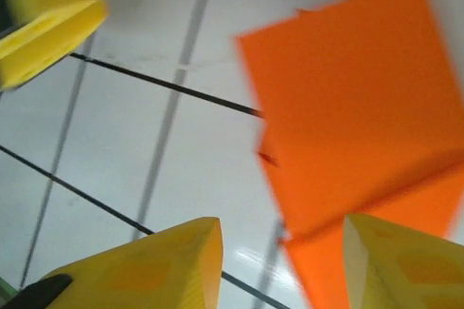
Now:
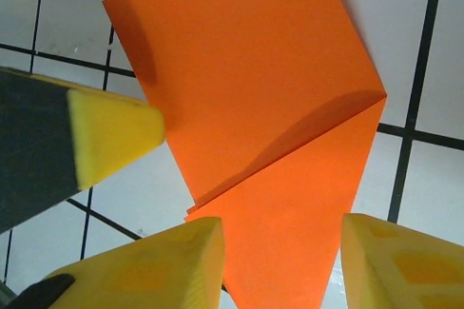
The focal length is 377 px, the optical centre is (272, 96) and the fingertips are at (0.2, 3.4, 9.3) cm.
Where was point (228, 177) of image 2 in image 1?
[326, 214]
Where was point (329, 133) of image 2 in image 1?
[424, 183]
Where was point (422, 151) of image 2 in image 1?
out of view
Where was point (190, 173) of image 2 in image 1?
[291, 208]
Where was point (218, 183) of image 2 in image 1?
[315, 219]
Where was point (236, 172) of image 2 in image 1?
[333, 211]
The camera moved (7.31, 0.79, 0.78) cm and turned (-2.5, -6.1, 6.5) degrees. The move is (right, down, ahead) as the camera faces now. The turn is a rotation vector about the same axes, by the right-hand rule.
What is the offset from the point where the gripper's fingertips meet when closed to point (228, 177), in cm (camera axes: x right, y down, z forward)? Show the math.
Same point in image 1: (326, 214)
Lens distortion: small
Without the rotation = (326, 214) rotated by (2.5, 6.1, -6.5) degrees = (379, 189)
Parallax in x = 379 - 228 = 151 px
Pixels from centre = 379 - 272 = 107 px
Depth = (focal length · move right - pixels from centre · move ahead) / parallax = (377 · 7.31 - 107 · 0.78) / 151 = (2755.87 - 83.46) / 151 = 2672.41 / 151 = 17.7 cm
Right of the camera = (x - centre x) · depth / focal length = (228 - 272) · 17.7 / 377 = -2.1 cm
Down from the camera = (y - centre y) · depth / focal length = (177 - 96) · 17.7 / 377 = 3.8 cm
Offset = (right, down, depth) - fingertips = (-2.1, 3.8, 17.7) - (0.2, 3.4, 9.3) = (-2.3, 0.4, 8.4) cm
Between the fingers? no
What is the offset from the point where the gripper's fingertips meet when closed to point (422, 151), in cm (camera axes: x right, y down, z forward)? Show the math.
Same point in image 1: out of view, so can't triangulate
Depth by eye ≈ 14.9 cm
Right of the camera = (x - centre x) · depth / focal length = (422 - 272) · 14.9 / 377 = 5.9 cm
Down from the camera = (y - centre y) · depth / focal length = (151 - 96) · 14.9 / 377 = 2.2 cm
Offset = (right, down, depth) - fingertips = (5.9, 2.2, 14.9) - (0.2, 3.4, 9.3) = (5.7, -1.2, 5.6) cm
Between the fingers? no
